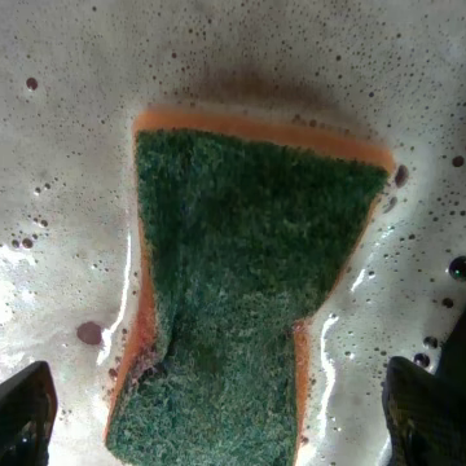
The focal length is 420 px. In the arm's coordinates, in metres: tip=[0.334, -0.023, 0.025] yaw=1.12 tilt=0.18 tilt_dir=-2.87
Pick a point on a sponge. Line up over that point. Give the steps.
Sponge: pixel (260, 189)
Where the gripper would land: (219, 379)
Error right in the image: about 0.008 m
Error up in the image: about 0.045 m
Image right, in the arm's axes = (cos(yaw), sin(yaw)) = (cos(1.12), sin(1.12)) = (0.436, 0.900)
Image up, in the arm's axes = (-sin(yaw), cos(yaw)) = (-0.900, 0.436)
Move = error right * image right + error up * image up = 0.008 * (0.436, 0.900) + 0.045 * (-0.900, 0.436) = (-0.037, 0.027) m
Goal = tip + move = (0.334, -0.023) + (-0.037, 0.027) = (0.297, 0.004) m
Length of the move = sqrt((-0.037)^2 + 0.027^2) = 0.046 m
Lined up already (within 0.02 m)? 0.046 >= 0.02, so no
